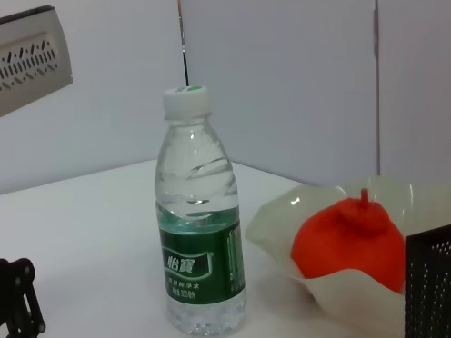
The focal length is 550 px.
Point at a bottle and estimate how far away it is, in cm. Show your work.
Pixel: (197, 200)
Edge pixels: (187, 87), (208, 336)
Apparent size = √((208 - 187)² + (336 - 87)²) = 250 px
Physical size ≈ 18.1 cm
Depth = focal length × physical size / apparent size = 550 × 18.1 / 250 = 39.8 cm
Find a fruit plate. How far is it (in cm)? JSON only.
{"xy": [348, 294], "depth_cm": 36.2}
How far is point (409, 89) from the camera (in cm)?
55.0
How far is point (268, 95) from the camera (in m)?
0.752
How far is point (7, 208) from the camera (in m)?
0.757
